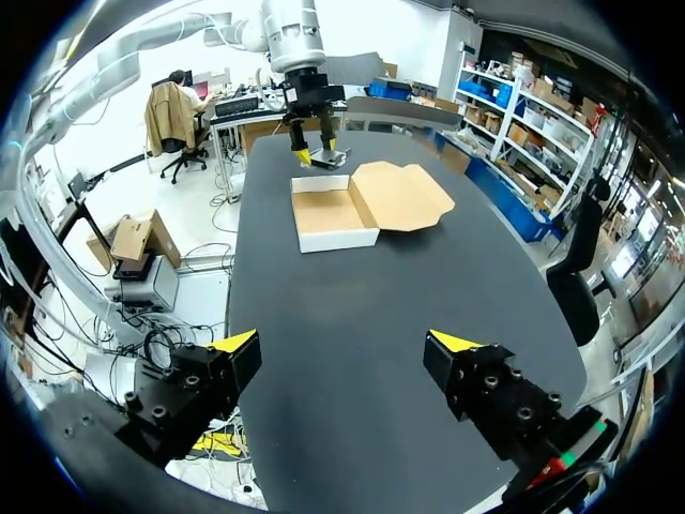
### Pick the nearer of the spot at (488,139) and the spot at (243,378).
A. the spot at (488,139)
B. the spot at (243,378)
B

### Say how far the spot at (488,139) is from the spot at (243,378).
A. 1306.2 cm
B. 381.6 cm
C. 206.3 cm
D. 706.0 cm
B

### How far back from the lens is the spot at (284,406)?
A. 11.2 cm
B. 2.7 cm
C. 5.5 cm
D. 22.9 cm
D

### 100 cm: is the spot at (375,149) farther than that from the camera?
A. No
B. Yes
A

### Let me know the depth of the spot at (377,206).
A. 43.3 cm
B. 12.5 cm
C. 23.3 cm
A

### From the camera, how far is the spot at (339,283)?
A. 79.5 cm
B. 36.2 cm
B

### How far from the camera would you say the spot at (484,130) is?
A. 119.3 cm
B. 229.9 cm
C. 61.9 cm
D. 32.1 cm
B

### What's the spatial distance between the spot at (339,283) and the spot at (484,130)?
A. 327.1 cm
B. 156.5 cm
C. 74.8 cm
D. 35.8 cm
A

